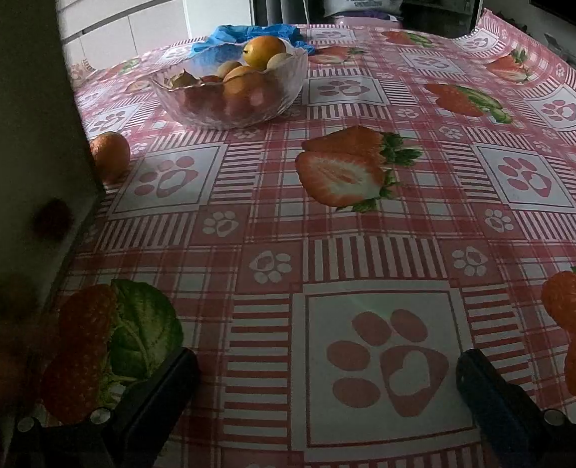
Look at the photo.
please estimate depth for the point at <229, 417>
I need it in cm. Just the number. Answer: 10.0
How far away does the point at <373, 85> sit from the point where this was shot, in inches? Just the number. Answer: 10.8
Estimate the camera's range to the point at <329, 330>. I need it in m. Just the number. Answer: 0.120
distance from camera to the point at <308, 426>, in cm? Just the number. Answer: 9.5
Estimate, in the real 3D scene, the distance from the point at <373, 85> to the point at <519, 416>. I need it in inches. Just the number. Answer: 11.7
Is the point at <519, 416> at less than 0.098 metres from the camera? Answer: yes
